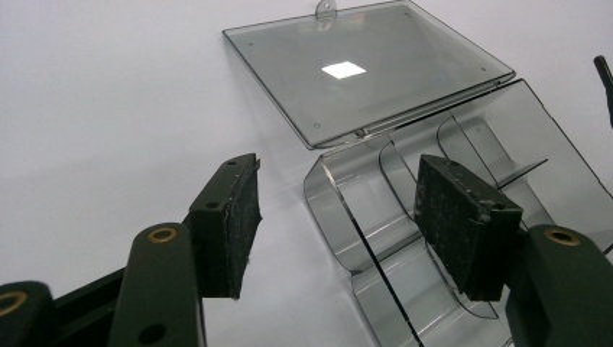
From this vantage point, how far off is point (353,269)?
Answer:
Around 6.8 inches
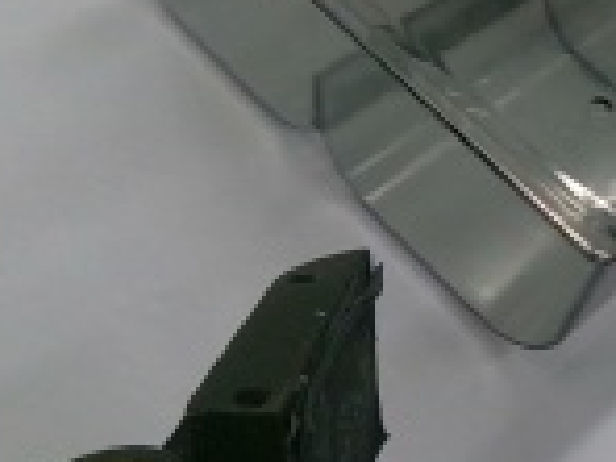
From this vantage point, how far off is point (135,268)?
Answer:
Around 6.9 inches
